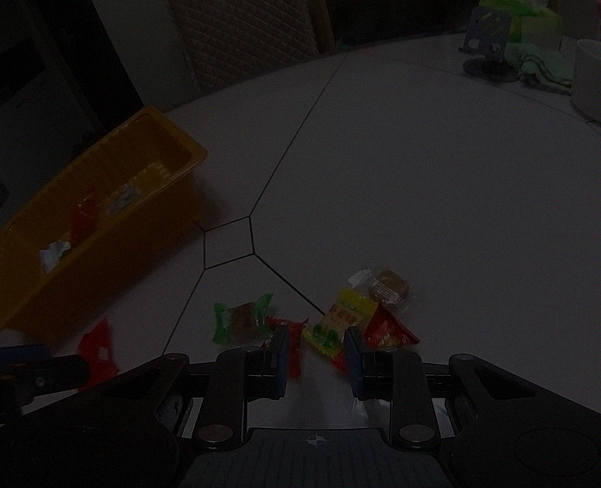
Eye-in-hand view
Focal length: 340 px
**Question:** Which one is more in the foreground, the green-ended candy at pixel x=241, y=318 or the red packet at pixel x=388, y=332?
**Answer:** The red packet.

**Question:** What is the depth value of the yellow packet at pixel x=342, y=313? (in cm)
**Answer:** 20.7cm.

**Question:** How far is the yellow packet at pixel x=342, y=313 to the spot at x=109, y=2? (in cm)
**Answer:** 142.5cm.

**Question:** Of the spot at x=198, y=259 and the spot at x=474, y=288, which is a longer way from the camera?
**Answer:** The spot at x=198, y=259.

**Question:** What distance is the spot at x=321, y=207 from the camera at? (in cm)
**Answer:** 29.1cm.

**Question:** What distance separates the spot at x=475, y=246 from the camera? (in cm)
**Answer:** 22.7cm.

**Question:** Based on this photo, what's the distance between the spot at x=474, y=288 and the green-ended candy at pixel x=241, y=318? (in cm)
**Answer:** 15.7cm.

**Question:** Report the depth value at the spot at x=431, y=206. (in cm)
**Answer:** 26.2cm.

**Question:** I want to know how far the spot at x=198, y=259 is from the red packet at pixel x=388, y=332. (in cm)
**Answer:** 17.6cm.

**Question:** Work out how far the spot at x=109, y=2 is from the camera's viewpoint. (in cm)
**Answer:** 91.6cm.

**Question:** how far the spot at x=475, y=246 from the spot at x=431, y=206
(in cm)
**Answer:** 5.2cm.

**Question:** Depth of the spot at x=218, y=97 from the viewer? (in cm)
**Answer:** 51.3cm.

